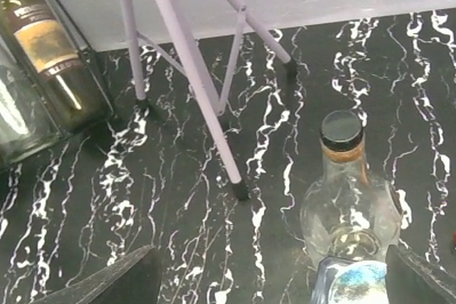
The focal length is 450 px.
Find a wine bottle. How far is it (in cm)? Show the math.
Position in the image: (28, 21)
Edge pixels: (8, 40), (51, 13)
Size in the image = sqrt((51 - 8)^2 + (40 - 13)^2) = 51 px
Physical size: about 6.8 cm
Distance = focal length * physical size / size in the image = 450 * 6.8 / 51 = 60.0 cm
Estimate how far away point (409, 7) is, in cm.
69.3
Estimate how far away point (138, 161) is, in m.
0.642
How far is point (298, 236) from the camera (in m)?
0.540
